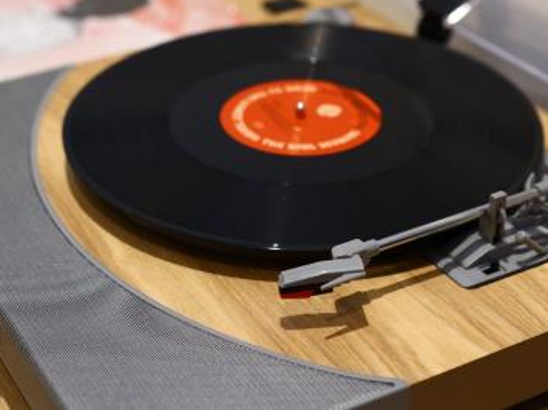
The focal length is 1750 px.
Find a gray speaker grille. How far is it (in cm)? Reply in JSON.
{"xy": [67, 285], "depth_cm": 101.2}
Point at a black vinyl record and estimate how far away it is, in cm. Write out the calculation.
Pixel: (300, 136)
Endpoints: (68, 141), (541, 131)
Size in pixels = sqrt((541 - 68)^2 + (141 - 131)^2) = 473 px
Actual size ≈ 29.3 cm
Depth = focal length * actual size / size in pixels = 1750 * 29.3 / 473 = 108.4 cm
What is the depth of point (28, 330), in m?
0.976
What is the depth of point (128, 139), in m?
1.090
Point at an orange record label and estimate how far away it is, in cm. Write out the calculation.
Pixel: (300, 117)
Endpoints: (219, 116), (380, 119)
Size in pixels = sqrt((380 - 219)^2 + (119 - 116)^2) = 161 px
Actual size ≈ 10.2 cm
Depth = focal length * actual size / size in pixels = 1750 * 10.2 / 161 = 110.9 cm
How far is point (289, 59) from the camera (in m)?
1.188
